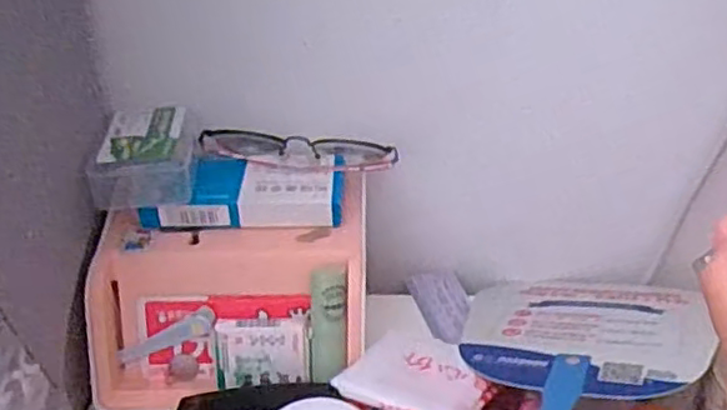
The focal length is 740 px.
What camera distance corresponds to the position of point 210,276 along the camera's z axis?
18.46 inches

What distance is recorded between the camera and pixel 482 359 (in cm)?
45.5

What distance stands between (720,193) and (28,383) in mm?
461

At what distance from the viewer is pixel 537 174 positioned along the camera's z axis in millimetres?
649

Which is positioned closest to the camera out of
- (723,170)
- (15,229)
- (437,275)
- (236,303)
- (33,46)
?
(15,229)

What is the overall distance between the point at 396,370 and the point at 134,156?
20.5cm

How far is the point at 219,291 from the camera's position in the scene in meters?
0.464

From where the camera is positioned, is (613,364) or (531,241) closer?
(613,364)

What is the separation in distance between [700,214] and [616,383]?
183 mm

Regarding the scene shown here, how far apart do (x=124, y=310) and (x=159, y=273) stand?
0.107ft

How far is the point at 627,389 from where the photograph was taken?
1.343ft

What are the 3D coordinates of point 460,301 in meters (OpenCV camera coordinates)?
(0.073, 0.073, 0.559)

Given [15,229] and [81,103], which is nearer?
[15,229]

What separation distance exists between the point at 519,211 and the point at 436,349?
22.5 cm

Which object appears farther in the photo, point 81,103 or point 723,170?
point 723,170

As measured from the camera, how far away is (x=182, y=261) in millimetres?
474

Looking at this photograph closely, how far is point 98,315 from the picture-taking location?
457 mm

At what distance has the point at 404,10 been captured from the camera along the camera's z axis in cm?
64.6

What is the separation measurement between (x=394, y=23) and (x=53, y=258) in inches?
14.18

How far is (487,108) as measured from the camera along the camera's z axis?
2.159 ft

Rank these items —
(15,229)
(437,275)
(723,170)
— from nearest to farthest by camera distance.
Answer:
(15,229) < (723,170) < (437,275)

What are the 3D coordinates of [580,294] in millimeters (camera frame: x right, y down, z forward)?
(160, 66, 550)

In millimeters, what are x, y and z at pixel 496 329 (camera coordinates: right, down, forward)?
(89, 83, 495)
